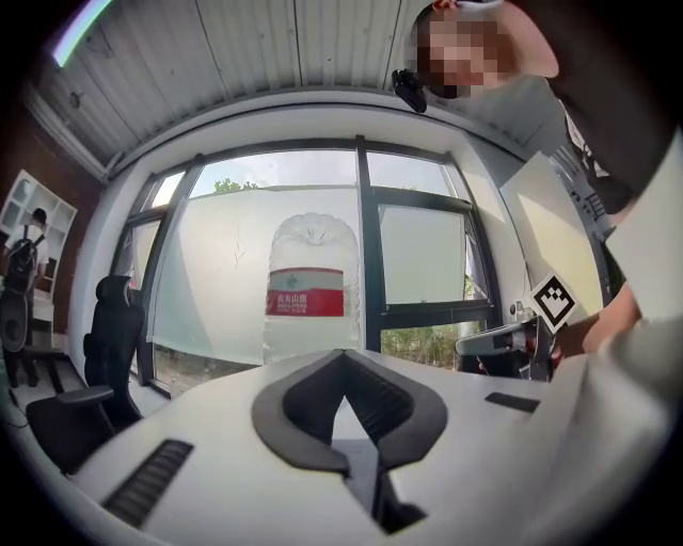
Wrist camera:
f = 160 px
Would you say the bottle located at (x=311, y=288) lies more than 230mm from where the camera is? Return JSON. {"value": true}
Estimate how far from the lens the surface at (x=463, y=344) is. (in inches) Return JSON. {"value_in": 7.7}
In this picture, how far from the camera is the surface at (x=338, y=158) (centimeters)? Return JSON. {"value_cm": 122.3}
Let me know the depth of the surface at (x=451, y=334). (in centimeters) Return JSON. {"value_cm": 93.7}
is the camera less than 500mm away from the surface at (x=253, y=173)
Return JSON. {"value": false}
